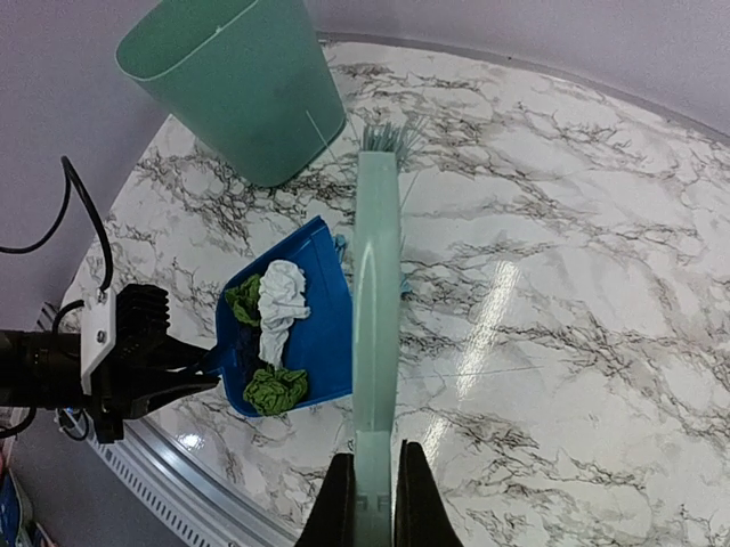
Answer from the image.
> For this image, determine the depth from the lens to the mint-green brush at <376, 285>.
The mint-green brush at <376, 285> sits 3.1 inches from the camera.
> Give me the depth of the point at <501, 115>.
The depth of the point at <501, 115> is 19.5 inches.
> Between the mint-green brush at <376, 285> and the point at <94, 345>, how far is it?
As the crow flies, the point at <94, 345> to the mint-green brush at <376, 285> is 7.9 inches.
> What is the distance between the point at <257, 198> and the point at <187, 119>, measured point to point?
The actual distance between the point at <257, 198> and the point at <187, 119> is close to 7.2 inches.
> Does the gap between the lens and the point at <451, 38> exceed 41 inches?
No.
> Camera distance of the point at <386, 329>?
The z-distance from the camera to the point at <386, 329> is 3.1 inches.
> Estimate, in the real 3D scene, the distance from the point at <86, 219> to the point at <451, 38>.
The distance from the point at <86, 219> to the point at <451, 38> is 30.6 inches.
